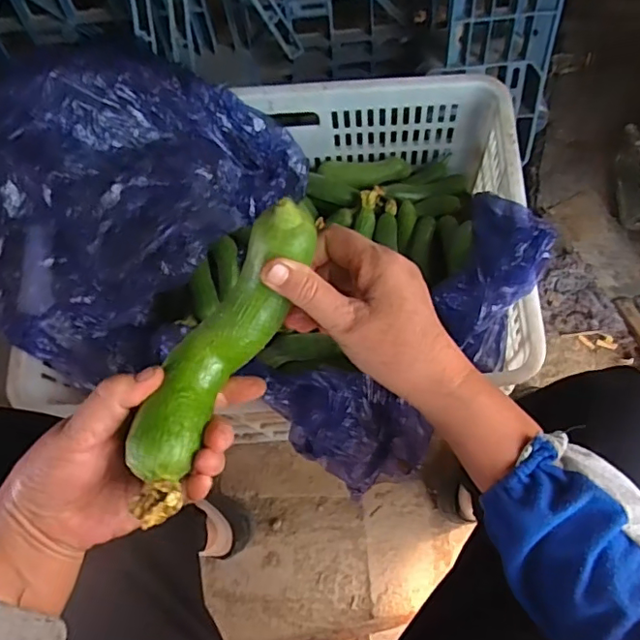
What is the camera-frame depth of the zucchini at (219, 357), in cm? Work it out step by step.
Edges: (304, 205), (133, 515)
Real size parallel to the image plane: about 21.6 cm
Apparent size = sqrt((304 - 133)^2 + (515 - 205)^2) = 354 px
Focal length: about 550 px
Depth = focal length * real size / apparent size = 550 * 21.6 / 354 = 33.6 cm
